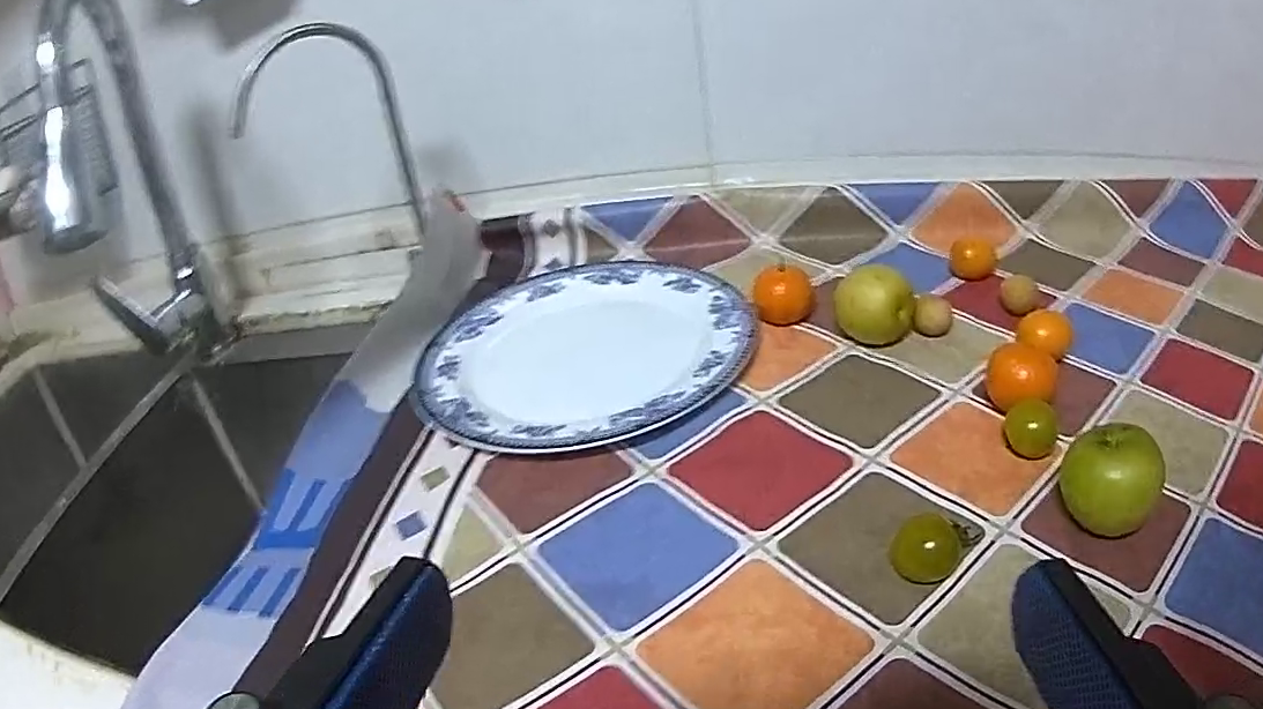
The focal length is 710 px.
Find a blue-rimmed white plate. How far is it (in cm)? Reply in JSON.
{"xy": [595, 355], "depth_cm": 44.9}
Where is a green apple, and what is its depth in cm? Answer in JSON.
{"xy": [1108, 469], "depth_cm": 26.8}
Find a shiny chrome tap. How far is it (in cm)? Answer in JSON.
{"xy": [191, 323], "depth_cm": 52.0}
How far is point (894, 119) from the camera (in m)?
0.551
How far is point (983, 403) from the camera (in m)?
0.376
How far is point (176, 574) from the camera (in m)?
0.327
